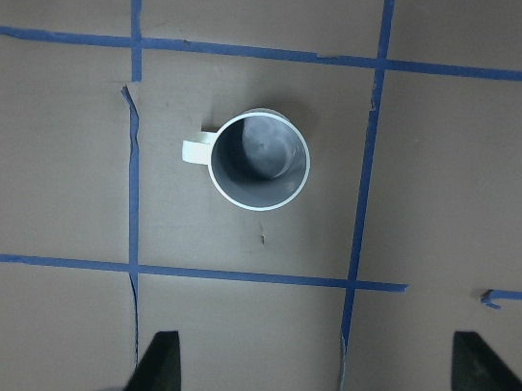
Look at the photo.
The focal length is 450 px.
**how far from the cup at (x=257, y=156) are the gripper tips right now
Measure in m. Answer in a sentence.**
The distance separating the cup at (x=257, y=156) from the fingertips is 0.316 m.

